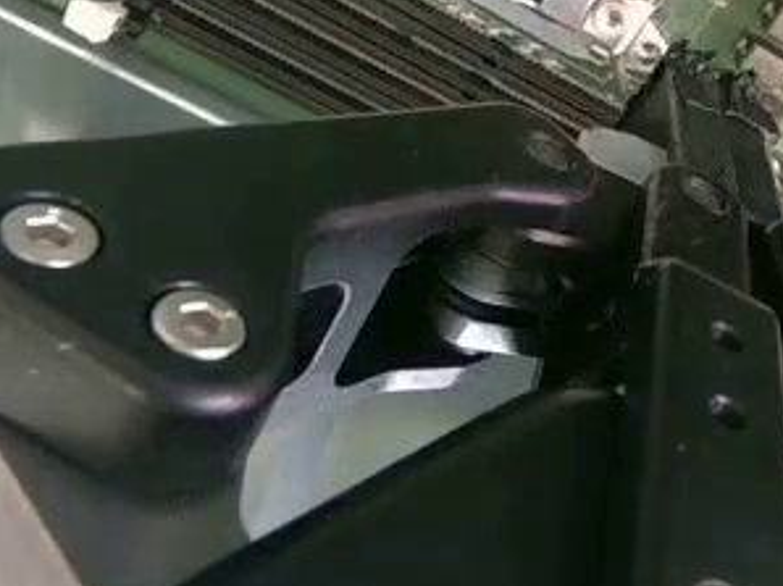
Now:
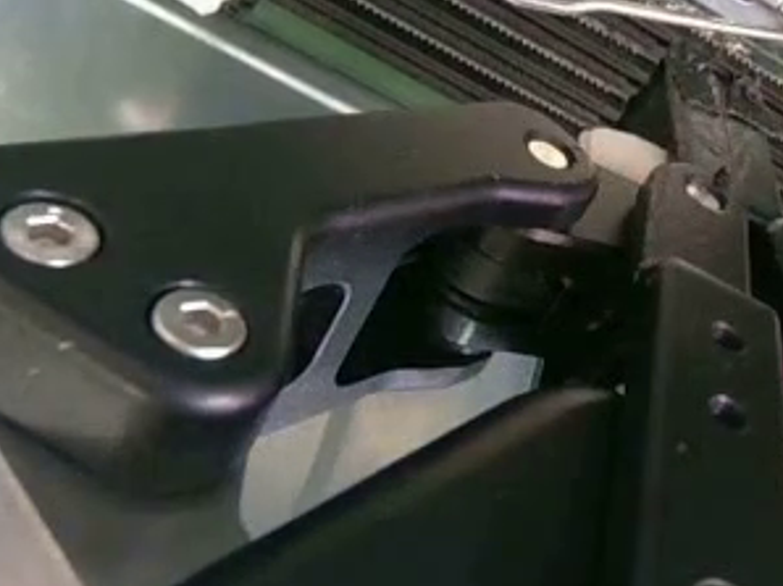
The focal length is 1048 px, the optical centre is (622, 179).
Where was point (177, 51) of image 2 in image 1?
[75, 74]
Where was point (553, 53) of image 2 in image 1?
[396, 71]
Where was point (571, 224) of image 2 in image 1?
on the gripper
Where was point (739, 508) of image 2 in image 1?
on the gripper
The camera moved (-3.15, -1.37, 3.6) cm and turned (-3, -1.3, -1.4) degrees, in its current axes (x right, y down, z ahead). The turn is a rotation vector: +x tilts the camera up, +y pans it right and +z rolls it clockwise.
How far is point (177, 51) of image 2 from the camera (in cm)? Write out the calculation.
In image 1: (75, 74)
Lens distortion: small
Corrected for the turn = (75, 74) rotated by (3, 1.3, 1.4) degrees = (105, 7)
Disparity in x = 105 - 177 = -72 px
Pixels from centre = 105 - 622 = -517 px
Depth = (focal length * move right - pixels from centre * move ahead) / disparity = (1048 * (-3.15) - (-517) * 3.6) / (-72) = (-3301.2 - (-1861.2)) / (-72) = -1440 / (-72) = 20.0 cm
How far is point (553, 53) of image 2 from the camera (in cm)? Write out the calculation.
In image 1: (396, 71)
Lens distortion: small
Corrected for the turn = (396, 71) rotated by (3, 1.3, 1.4) degrees = (423, 11)
Disparity in x = 423 - 553 = -130 px
Pixels from centre = 423 - 622 = -199 px
Depth = (focal length * move right - pixels from centre * move ahead) / disparity = (1048 * (-3.15) - (-199) * 3.6) / (-130) = (-3301.2 - (-716.4)) / (-130) = -2584.8 / (-130) = 19.9 cm
